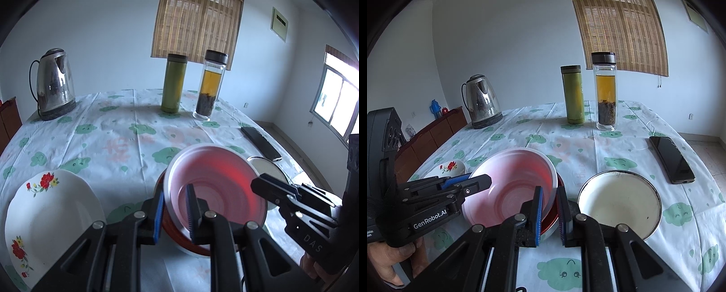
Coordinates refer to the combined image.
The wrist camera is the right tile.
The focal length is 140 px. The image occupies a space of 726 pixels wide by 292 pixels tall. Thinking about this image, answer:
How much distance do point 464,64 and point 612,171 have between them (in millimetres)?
2504

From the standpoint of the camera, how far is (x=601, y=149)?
295 mm

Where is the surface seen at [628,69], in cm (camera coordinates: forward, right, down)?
(125.4, 100.2, -106.9)

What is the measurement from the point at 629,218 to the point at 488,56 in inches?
87.23

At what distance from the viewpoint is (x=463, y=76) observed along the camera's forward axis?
171.1cm

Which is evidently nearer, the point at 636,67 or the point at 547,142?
the point at 547,142

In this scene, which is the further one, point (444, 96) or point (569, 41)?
point (444, 96)

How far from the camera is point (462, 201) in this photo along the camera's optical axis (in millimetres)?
110

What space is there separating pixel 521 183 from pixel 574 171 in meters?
0.112

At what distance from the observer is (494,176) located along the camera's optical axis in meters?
0.180

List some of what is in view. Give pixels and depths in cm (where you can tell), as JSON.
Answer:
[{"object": "dark phone", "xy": [671, 159]}, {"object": "cream enamel bowl", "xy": [619, 199], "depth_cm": 17.2}, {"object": "red bowl", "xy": [554, 221]}]

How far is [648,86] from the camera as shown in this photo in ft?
4.173

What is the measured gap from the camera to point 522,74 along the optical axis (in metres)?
1.589

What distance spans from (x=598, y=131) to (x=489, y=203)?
0.328 m

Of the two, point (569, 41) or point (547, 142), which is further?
point (569, 41)

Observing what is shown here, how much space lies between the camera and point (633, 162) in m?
0.244

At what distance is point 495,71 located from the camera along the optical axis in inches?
63.48

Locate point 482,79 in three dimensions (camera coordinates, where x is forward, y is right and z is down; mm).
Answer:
(496, -291, -334)
